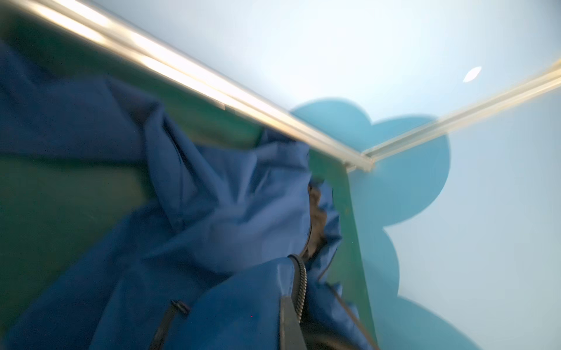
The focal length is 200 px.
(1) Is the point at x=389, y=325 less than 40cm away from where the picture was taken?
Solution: no
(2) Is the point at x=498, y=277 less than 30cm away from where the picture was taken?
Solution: no
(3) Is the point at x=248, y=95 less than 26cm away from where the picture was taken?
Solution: no
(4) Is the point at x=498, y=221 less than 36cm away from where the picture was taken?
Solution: no
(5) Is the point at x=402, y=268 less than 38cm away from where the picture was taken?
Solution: no
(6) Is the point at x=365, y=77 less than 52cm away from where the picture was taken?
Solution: yes
